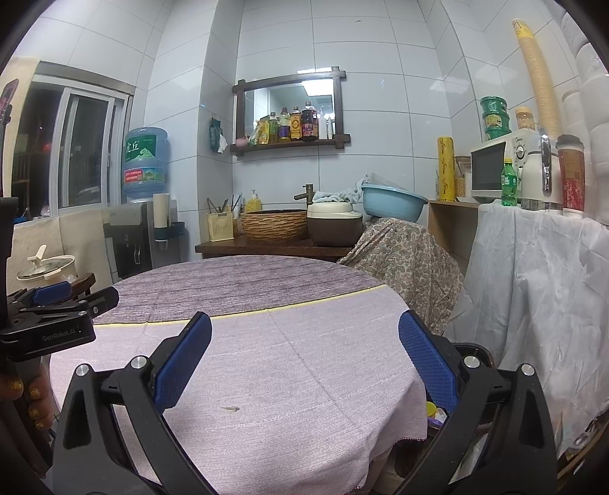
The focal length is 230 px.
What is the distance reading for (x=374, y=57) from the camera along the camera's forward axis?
3.732ft

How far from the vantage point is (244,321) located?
398 millimetres

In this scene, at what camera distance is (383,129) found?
125.0cm

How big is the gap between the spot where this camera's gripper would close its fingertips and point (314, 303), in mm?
348

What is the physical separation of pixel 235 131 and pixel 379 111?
954 mm

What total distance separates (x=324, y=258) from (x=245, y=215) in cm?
43.5

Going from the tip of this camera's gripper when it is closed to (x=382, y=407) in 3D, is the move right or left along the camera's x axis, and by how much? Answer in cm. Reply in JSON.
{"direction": "right", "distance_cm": 8.2}

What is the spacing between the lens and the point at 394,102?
3.914 ft

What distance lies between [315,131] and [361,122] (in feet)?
0.996

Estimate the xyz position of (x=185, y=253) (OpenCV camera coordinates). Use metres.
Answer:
(-0.673, 0.041, 1.202)

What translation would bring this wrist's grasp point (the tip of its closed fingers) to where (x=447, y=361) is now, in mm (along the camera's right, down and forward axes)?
(50, 5, -64)

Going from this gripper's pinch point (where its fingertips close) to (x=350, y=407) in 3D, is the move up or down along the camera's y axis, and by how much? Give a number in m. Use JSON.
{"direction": "down", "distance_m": 0.137}

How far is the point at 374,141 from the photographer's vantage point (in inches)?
50.26

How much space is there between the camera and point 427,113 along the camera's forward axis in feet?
3.813

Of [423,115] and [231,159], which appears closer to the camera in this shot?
[423,115]

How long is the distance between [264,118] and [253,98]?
0.262 metres

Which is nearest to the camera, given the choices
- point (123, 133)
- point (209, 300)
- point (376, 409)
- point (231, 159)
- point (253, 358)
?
point (376, 409)

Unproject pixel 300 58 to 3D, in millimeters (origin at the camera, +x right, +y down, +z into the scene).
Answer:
(-30, -1291, 1227)

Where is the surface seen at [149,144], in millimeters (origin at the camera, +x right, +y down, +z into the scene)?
(-797, -523, 923)

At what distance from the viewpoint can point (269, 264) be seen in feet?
2.412

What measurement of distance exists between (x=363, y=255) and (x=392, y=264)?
0.132m

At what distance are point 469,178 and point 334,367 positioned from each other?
3.612ft

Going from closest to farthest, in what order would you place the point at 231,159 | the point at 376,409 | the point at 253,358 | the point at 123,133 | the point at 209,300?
the point at 376,409, the point at 253,358, the point at 209,300, the point at 123,133, the point at 231,159

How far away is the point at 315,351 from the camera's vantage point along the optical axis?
313 millimetres

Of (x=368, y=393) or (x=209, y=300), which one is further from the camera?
(x=209, y=300)

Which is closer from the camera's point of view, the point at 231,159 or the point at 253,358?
the point at 253,358

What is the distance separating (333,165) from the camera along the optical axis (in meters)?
1.356
